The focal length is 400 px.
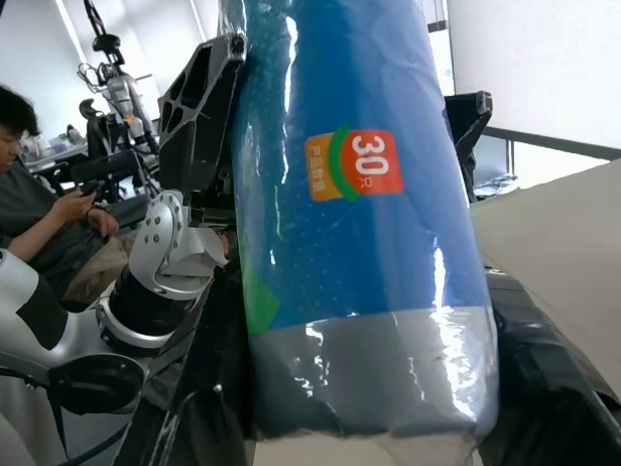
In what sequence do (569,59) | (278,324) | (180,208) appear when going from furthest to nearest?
(569,59) > (180,208) > (278,324)

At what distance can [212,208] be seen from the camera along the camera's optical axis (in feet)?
0.355

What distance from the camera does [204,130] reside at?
88 mm

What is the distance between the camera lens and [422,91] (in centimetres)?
7.2

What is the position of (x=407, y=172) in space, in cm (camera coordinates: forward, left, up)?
(6.3, -1.5, 0.9)

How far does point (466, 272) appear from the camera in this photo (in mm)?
62

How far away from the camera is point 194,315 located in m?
0.069

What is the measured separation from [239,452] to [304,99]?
6.0 cm

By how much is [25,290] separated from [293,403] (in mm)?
300

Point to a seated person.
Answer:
[31,193]

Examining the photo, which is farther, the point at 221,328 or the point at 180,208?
the point at 180,208

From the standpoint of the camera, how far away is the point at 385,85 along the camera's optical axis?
0.069 metres

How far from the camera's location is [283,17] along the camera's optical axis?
7.7 cm

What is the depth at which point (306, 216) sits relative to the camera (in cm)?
6.2

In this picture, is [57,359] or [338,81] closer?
[338,81]

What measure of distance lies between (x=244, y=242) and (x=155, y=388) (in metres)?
0.027

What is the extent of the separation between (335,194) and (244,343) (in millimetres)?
28

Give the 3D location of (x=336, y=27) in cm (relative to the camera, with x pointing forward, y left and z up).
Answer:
(7.2, -0.5, 3.7)
